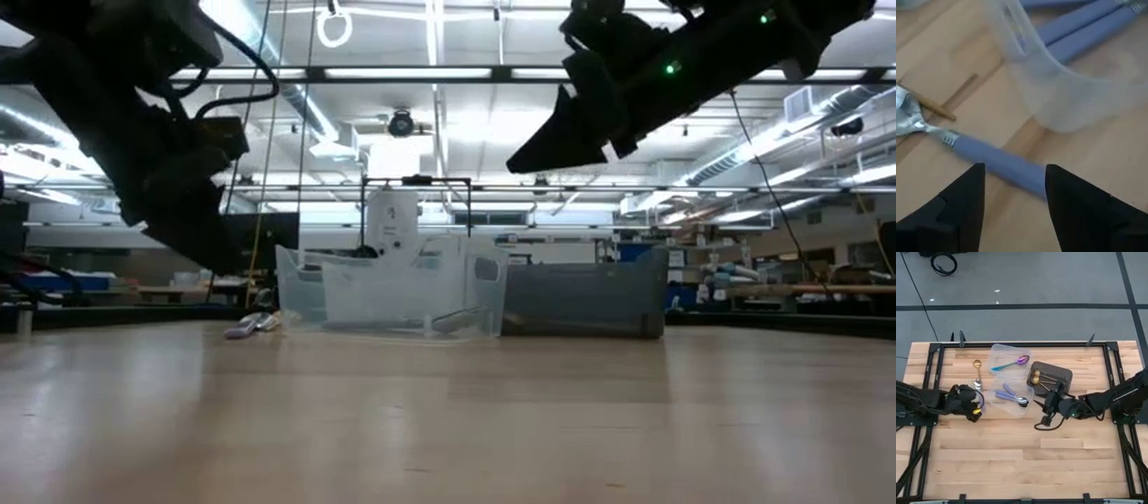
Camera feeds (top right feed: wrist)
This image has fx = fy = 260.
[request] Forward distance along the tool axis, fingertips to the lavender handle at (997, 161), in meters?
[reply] 0.053 meters in the pointing direction.
